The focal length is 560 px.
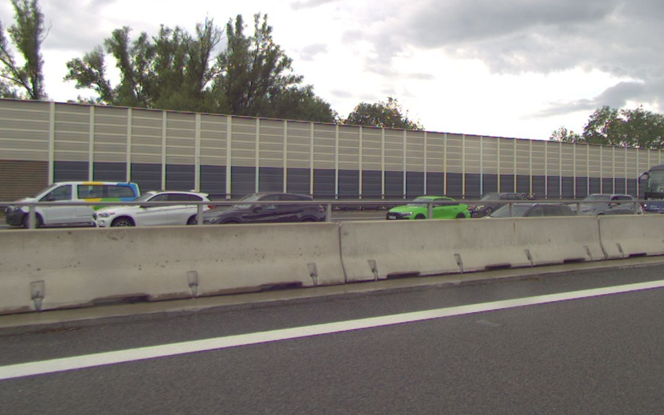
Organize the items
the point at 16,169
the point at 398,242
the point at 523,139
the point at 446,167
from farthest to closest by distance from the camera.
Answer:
1. the point at 523,139
2. the point at 446,167
3. the point at 16,169
4. the point at 398,242

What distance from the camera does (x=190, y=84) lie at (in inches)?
1887

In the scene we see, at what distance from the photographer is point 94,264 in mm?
6242

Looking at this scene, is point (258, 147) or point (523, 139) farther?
point (523, 139)

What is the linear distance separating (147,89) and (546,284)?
5565 centimetres

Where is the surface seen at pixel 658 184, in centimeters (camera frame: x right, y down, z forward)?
(2235, -155, 3937)

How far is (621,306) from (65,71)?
62.9 meters

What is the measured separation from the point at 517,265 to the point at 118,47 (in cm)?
5855

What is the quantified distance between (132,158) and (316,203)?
25106 mm

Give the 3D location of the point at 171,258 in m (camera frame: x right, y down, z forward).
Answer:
(-1.92, 0.58, 6.70)

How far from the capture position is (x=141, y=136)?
105ft

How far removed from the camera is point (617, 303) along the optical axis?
6.96 m

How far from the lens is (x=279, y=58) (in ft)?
181

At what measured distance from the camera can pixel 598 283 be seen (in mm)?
8265

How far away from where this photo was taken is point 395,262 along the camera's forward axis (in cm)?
839

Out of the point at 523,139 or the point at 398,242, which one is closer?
the point at 398,242

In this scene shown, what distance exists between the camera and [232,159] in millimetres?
35063

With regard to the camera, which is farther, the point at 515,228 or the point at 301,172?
the point at 301,172

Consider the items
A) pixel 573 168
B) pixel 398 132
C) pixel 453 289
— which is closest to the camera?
pixel 453 289

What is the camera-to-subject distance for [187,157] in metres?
33.5

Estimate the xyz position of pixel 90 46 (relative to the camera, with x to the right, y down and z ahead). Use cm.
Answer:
(-2577, -1650, 5874)

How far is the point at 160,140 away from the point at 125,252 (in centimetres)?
2754

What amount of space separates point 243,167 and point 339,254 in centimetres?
2826
